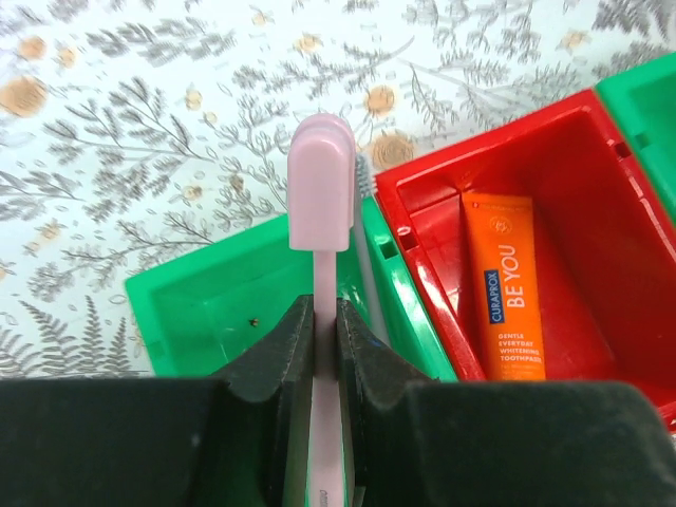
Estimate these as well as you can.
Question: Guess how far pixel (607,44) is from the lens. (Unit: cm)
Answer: 28.8

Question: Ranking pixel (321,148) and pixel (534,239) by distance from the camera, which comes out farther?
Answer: pixel (534,239)

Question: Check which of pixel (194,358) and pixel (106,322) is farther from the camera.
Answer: pixel (106,322)

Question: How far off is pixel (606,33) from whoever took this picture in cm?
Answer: 29.0

